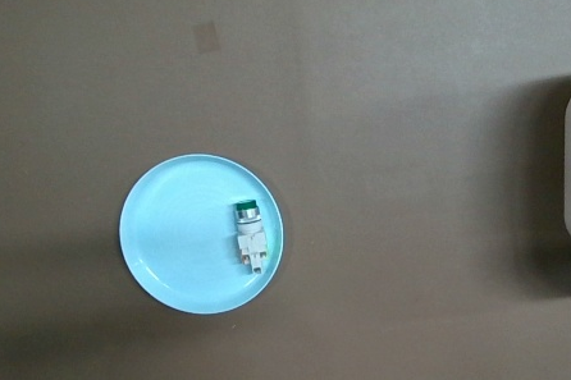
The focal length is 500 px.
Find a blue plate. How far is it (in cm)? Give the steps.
Pixel: (173, 251)
Edge pixels: (119, 234), (283, 234)
Apparent size = 283 - 119 = 164 px
Physical size ≈ 18.6 cm
Depth = focal length × physical size / apparent size = 500 × 18.6 / 164 = 56.7 cm
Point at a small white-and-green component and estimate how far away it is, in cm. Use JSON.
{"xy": [249, 234], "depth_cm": 54.1}
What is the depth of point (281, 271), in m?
0.587
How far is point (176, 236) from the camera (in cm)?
57.2
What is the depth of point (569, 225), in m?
0.557
